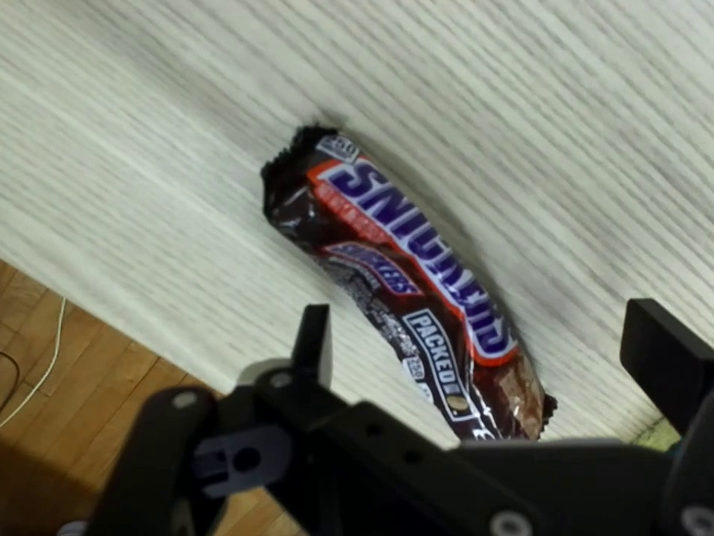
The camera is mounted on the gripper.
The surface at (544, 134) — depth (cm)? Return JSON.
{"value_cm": 15.7}
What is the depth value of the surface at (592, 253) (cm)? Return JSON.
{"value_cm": 17.0}
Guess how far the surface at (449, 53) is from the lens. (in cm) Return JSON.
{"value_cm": 14.9}
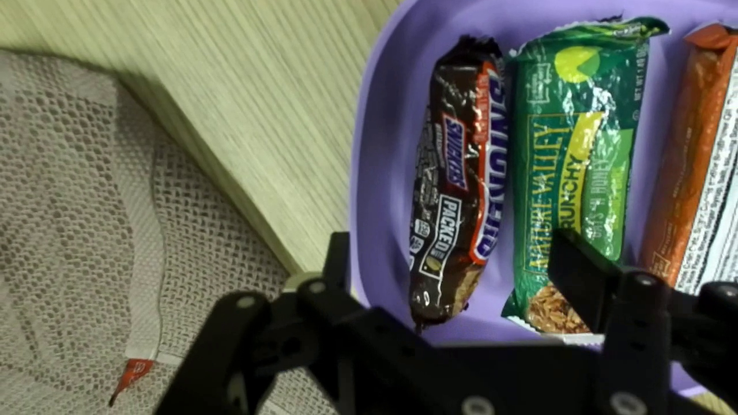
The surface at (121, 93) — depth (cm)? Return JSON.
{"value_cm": 18.6}
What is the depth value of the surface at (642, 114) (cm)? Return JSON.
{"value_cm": 17.2}
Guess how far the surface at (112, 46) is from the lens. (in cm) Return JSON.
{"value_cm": 19.2}
